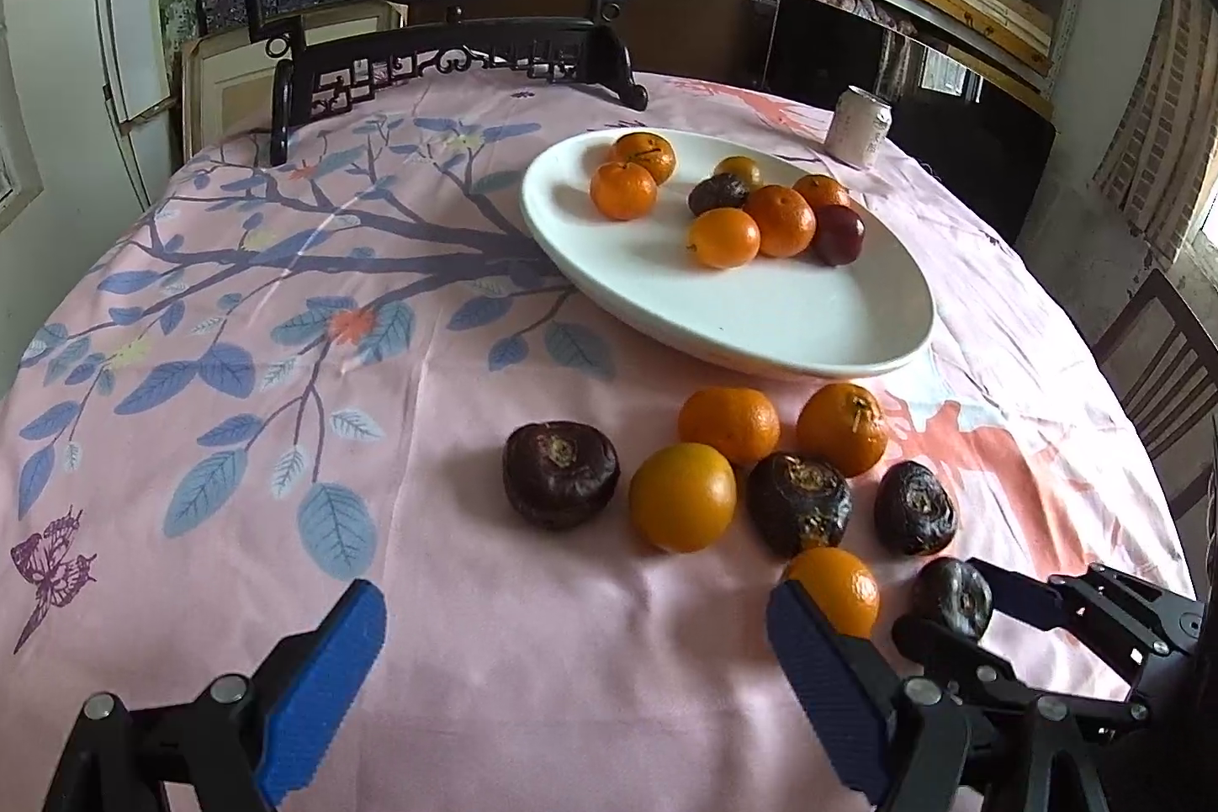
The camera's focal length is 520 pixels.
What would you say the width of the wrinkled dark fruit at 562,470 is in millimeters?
About 39 mm, judging by the image.
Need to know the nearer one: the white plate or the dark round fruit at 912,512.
The nearer one is the dark round fruit.
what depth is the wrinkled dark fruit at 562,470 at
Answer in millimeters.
Roughly 172 mm.
